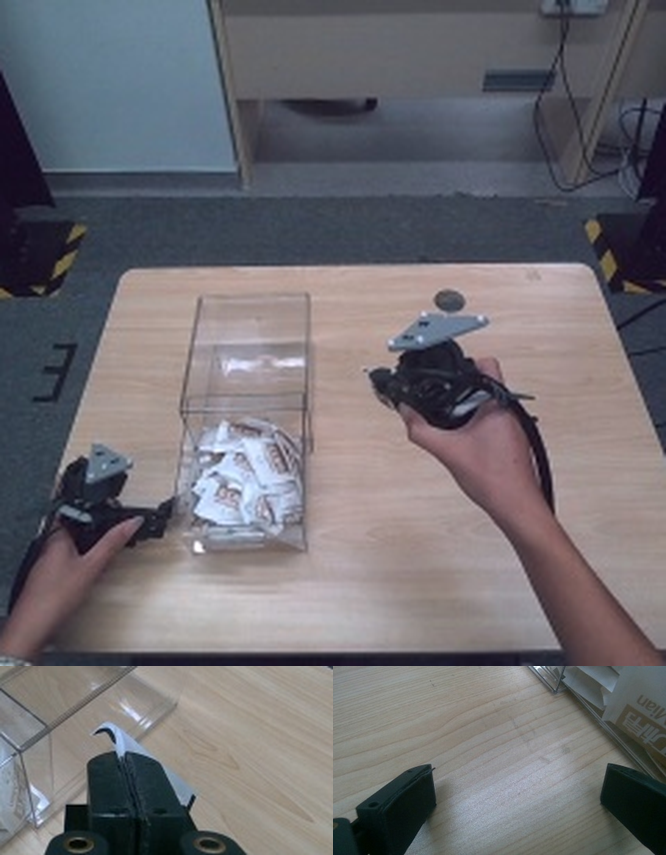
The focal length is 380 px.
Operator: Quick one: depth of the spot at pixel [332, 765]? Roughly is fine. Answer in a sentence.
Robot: The spot at pixel [332, 765] sits about 0.38m away.
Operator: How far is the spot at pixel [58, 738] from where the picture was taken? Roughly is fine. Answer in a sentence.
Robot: It's 0.22m away.
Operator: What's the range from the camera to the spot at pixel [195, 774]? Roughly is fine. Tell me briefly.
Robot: Close to 0.34m.
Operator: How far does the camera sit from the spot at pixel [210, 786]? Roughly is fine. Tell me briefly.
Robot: 0.34m from the camera.
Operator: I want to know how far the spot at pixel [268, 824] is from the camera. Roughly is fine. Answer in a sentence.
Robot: The depth is 0.33m.
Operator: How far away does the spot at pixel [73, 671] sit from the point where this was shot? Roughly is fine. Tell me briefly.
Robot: Roughly 0.39m from the viewpoint.
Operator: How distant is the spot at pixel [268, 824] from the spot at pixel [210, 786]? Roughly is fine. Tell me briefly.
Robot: Approximately 0.05m.
